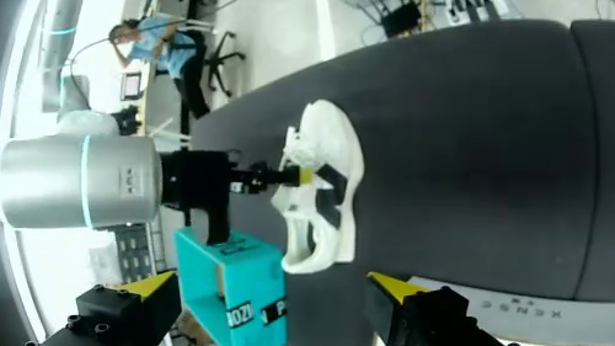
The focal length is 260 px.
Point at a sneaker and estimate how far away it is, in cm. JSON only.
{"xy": [315, 208], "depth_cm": 39.3}
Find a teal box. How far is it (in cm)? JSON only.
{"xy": [244, 319], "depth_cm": 52.7}
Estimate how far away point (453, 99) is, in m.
0.278
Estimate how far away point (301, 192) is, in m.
0.392
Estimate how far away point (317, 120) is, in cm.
42.0
